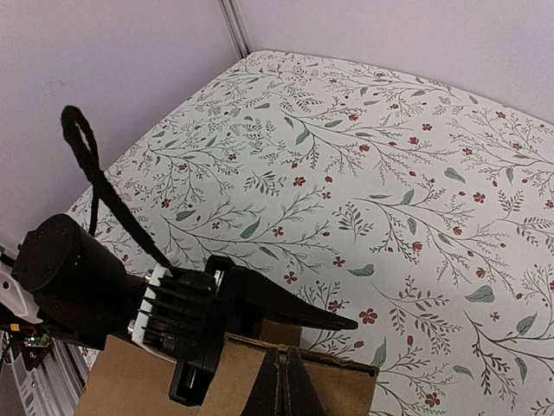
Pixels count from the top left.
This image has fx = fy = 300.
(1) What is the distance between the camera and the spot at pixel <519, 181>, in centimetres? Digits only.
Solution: 29.8
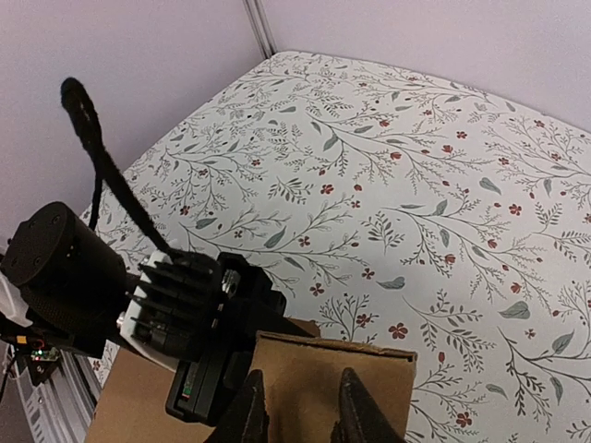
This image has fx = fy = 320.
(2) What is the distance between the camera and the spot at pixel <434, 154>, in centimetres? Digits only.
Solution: 38.7
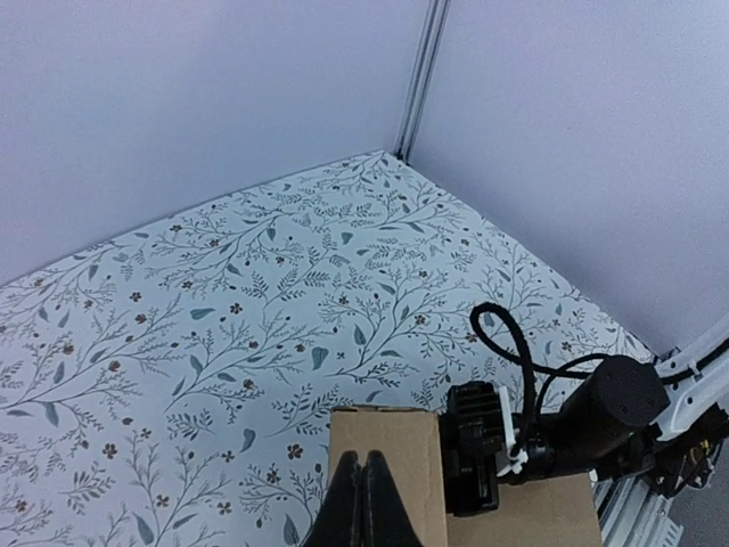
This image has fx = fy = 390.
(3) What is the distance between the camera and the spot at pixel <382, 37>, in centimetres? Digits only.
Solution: 64.7
